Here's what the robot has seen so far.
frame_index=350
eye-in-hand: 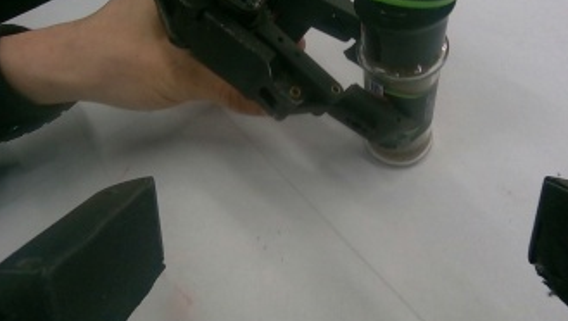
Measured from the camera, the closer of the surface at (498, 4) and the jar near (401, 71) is the jar near (401, 71).
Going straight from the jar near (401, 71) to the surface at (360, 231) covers 9cm.
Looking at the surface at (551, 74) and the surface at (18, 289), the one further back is the surface at (551, 74).
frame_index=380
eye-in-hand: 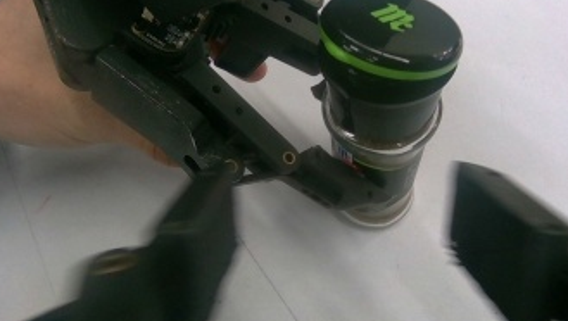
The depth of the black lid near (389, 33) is 10cm.
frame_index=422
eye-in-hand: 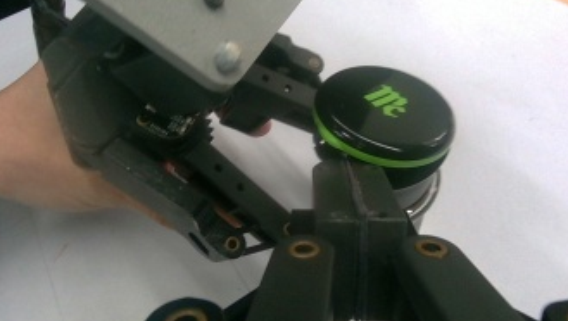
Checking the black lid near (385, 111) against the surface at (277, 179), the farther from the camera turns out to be the surface at (277, 179).
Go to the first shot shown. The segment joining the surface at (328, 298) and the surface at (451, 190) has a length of 9cm.
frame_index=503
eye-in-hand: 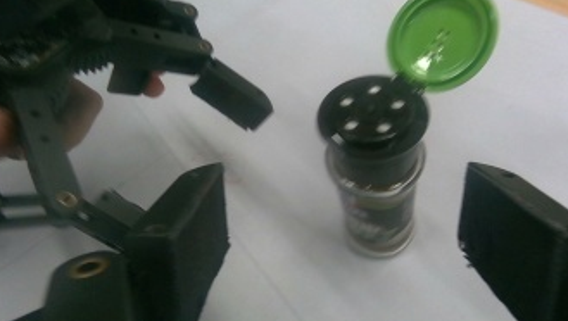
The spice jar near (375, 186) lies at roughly 15cm from the camera.
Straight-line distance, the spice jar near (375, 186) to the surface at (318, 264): 9cm.
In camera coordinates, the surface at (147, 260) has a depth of 7cm.
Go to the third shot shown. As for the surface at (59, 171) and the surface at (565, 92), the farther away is the surface at (565, 92).
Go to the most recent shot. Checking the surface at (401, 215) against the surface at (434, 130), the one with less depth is the surface at (401, 215).
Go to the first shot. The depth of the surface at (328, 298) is 19cm.
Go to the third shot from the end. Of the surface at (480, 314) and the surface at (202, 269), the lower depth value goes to the surface at (202, 269).
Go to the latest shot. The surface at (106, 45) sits 16cm from the camera.
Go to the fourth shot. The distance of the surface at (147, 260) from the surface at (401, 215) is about 13cm.
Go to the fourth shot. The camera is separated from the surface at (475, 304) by 18cm.
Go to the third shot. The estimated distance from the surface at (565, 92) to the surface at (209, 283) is 24cm.
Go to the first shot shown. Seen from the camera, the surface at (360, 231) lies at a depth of 21cm.
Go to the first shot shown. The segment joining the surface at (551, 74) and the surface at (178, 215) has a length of 26cm.
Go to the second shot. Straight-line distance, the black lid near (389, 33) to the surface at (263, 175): 6cm.
